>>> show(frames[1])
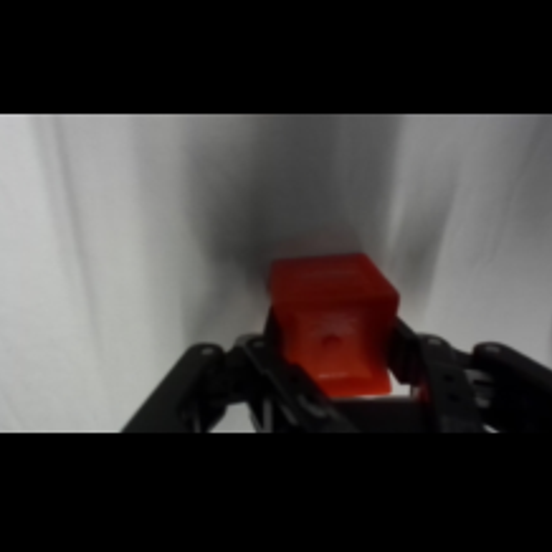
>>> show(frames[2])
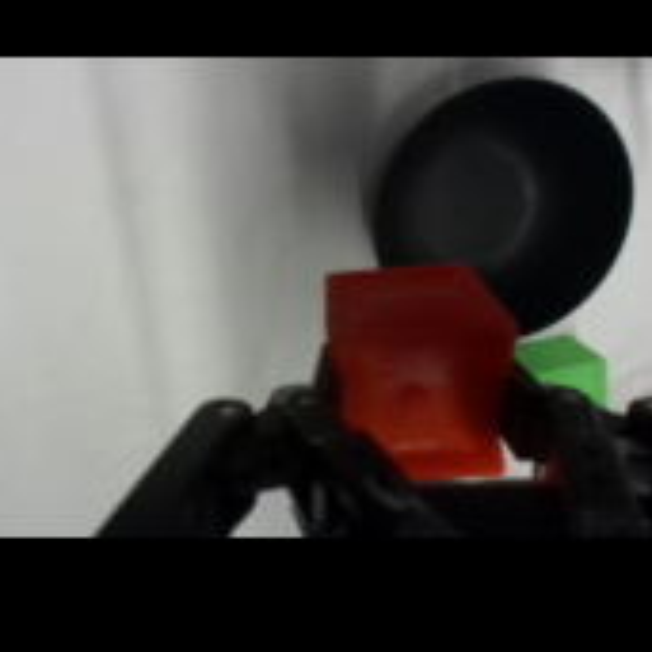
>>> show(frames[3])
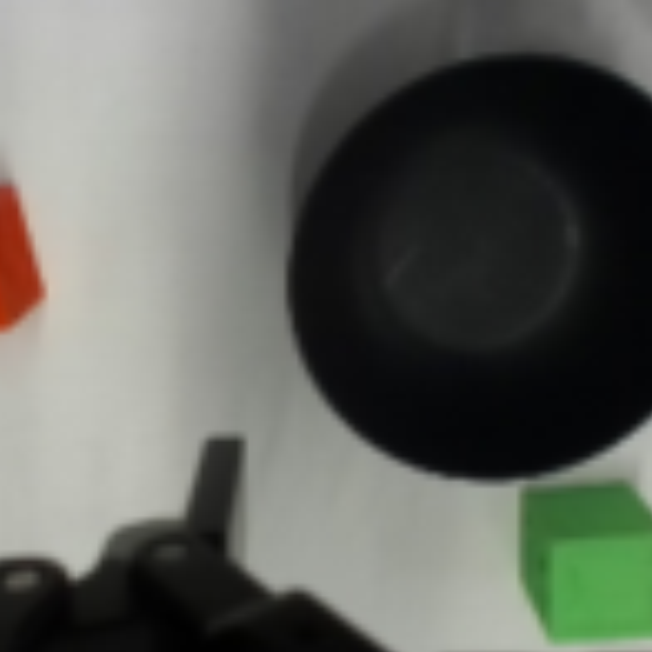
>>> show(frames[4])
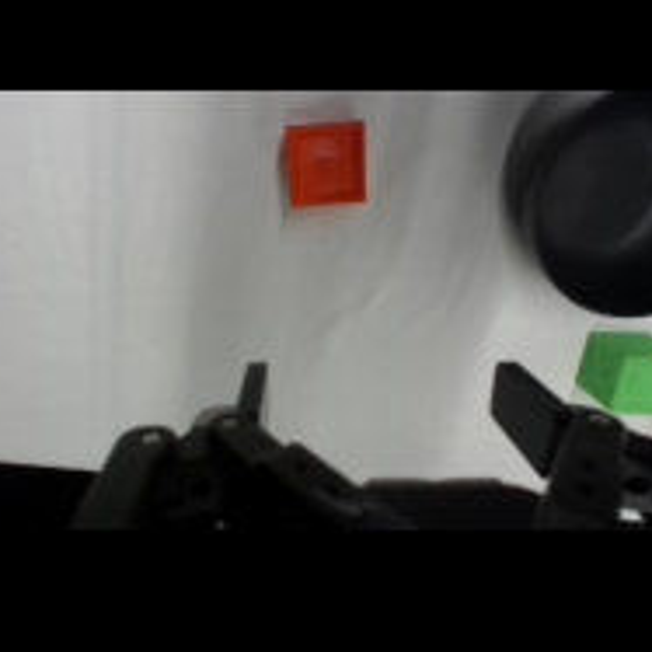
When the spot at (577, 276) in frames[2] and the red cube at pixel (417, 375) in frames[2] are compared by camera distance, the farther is the spot at (577, 276) in frames[2].
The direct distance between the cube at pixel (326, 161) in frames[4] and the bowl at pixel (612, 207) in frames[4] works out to 25.0 cm.
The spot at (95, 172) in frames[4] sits 33.8 cm from the camera.
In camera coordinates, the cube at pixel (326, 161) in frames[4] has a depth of 29.7 cm.
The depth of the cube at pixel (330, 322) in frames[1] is 12.8 cm.
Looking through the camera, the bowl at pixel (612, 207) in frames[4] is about 36.3 cm away.
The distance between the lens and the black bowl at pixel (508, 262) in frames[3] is 38.0 cm.
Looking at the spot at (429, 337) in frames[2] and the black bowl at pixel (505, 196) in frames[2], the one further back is the black bowl at pixel (505, 196) in frames[2].
